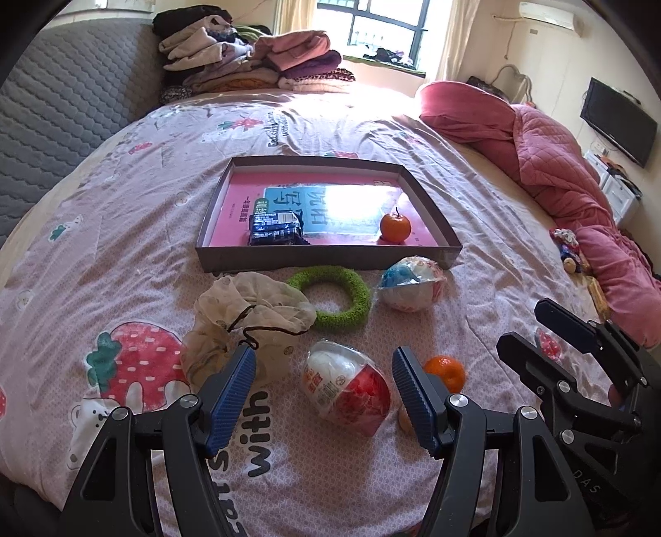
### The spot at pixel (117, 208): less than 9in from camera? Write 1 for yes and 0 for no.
0

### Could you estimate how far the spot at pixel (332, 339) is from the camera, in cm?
I'd say 20.8cm.

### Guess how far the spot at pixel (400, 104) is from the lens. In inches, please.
The camera is 35.5in from the spot at pixel (400, 104).

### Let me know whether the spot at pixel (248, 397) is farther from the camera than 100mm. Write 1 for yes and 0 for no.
1

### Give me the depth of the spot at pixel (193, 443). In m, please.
Roughly 0.055m from the viewpoint.

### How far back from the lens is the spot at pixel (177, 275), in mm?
235mm.

